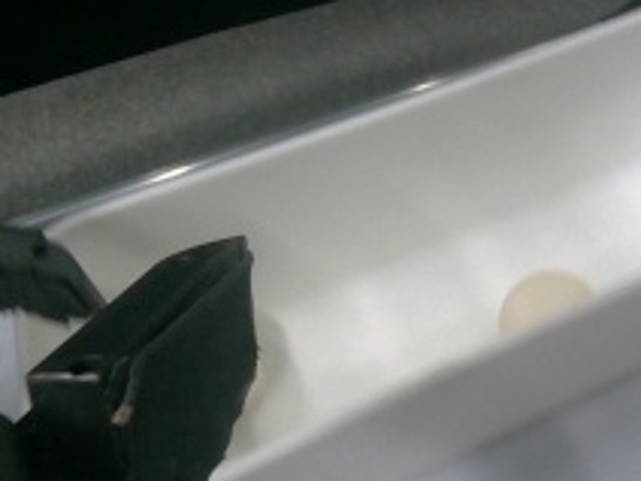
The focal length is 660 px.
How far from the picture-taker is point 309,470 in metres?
0.181

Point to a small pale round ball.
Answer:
(545, 301)

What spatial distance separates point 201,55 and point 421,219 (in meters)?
1.273

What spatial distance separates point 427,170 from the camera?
0.807 ft

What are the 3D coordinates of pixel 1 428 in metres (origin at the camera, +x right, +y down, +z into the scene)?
(-0.029, 0.017, 0.067)

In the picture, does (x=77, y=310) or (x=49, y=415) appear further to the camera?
(x=77, y=310)

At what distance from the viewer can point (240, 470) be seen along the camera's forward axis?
0.164m

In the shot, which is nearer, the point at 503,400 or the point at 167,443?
the point at 167,443

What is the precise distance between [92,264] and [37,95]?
1.373 m

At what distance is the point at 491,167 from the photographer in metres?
0.257

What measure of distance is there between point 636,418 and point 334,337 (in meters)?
0.127

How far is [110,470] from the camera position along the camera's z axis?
0.220 ft

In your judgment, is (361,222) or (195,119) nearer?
(361,222)

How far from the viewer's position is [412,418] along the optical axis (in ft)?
0.598

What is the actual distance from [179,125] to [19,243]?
4.081 ft

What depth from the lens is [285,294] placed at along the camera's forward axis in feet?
0.922

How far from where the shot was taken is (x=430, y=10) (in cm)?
139.3

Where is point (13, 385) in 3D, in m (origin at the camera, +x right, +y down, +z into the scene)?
(-0.128, 0.062, 0.309)
